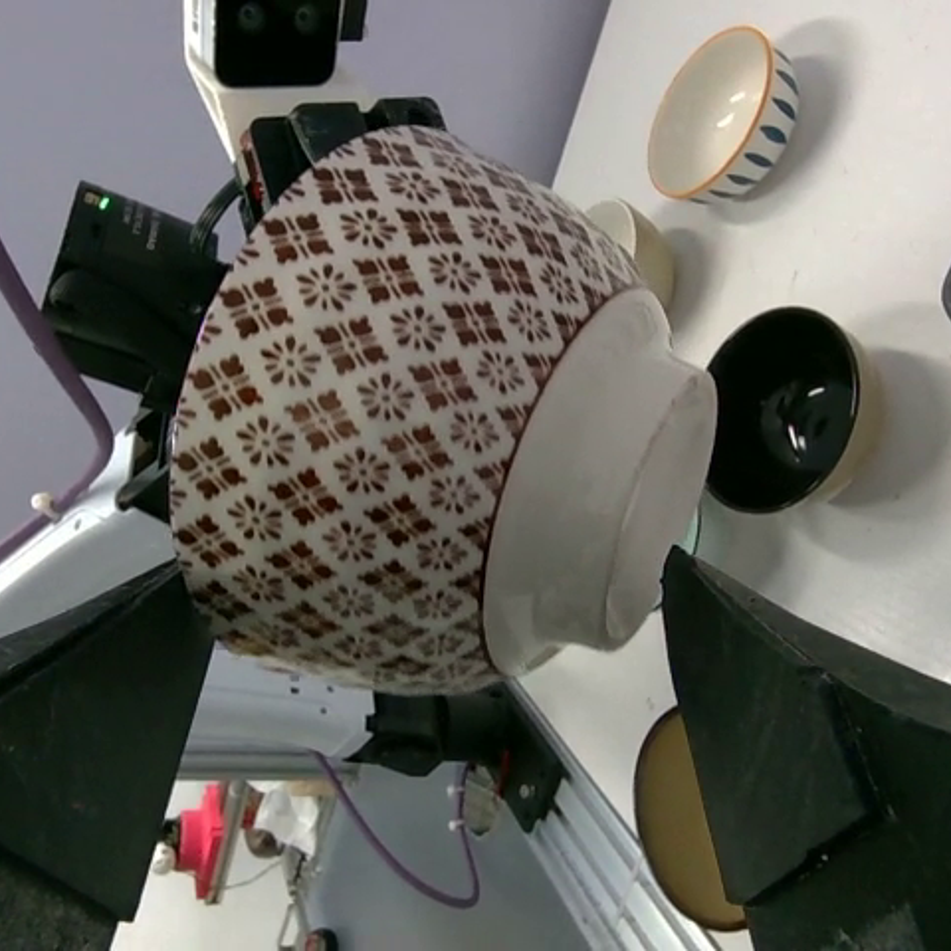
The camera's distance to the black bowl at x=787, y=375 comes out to 0.449 metres.
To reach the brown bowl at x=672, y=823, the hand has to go right.
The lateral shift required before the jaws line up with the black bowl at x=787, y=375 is 0.190 metres to the right.
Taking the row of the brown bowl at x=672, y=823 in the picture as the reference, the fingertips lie above it.
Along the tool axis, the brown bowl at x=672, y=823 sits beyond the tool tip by 0.050 metres.
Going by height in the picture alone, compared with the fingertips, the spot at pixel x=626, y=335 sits higher.
